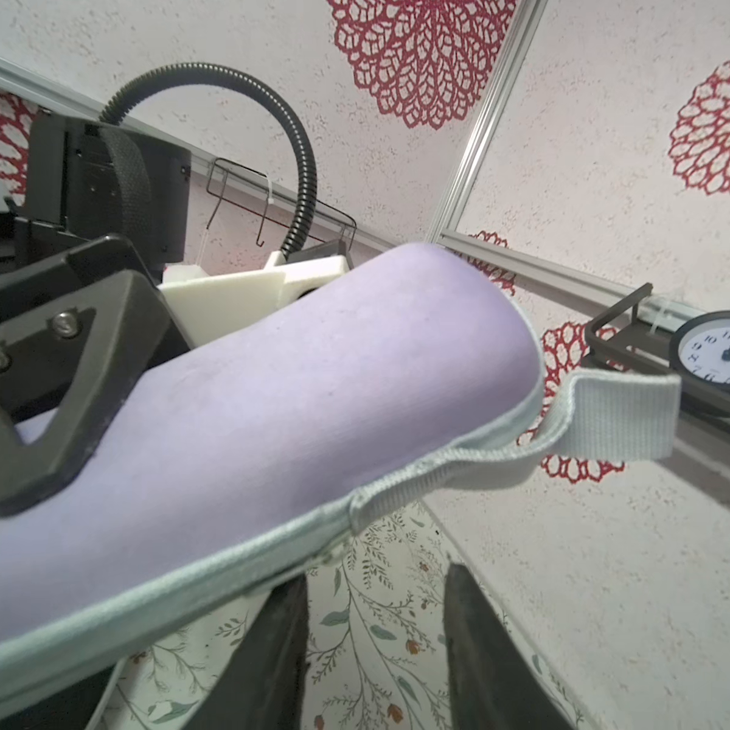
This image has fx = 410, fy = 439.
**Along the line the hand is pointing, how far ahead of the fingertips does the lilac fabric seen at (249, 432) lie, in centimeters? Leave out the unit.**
0.7

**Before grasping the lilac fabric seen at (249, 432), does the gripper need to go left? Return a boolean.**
true

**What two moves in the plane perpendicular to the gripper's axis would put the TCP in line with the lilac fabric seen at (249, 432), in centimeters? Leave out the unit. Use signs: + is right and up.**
[-2.7, 3.7]

